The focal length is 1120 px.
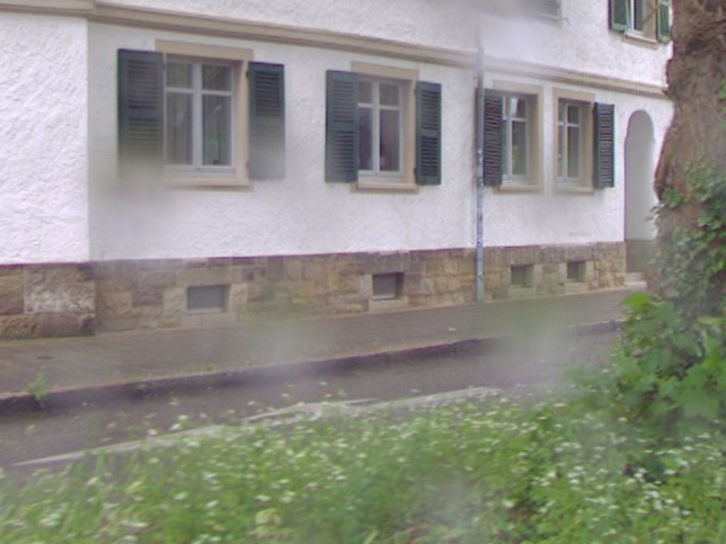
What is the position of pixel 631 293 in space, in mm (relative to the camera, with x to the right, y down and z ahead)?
(1176, 84, 5079)

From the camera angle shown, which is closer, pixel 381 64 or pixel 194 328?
pixel 194 328

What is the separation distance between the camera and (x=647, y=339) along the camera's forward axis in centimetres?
543

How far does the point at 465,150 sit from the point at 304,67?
371cm

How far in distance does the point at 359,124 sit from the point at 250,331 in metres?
4.80

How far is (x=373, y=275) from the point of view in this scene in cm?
1640

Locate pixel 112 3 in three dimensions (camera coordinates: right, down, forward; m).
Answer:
(-3.04, -3.12, 13.20)

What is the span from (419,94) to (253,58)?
3.35m

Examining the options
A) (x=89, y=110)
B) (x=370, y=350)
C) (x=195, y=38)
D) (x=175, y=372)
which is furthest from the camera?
(x=195, y=38)

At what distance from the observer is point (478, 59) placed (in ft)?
59.4

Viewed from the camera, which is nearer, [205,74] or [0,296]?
[0,296]

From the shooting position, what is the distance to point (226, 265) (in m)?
14.4

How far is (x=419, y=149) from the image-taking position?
17135 mm

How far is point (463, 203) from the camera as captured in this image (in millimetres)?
18070

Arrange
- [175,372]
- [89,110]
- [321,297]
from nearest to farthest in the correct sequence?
[175,372], [89,110], [321,297]

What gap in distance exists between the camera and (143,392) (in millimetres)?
10153

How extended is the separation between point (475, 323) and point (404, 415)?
306cm

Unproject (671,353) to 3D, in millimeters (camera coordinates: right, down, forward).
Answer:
(1334, 334, 5049)

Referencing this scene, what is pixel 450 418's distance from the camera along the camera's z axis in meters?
17.7

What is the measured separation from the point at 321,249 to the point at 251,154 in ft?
5.71

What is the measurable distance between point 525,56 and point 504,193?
2279mm

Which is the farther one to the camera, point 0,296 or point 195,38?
point 195,38

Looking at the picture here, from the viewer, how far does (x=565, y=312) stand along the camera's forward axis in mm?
16336
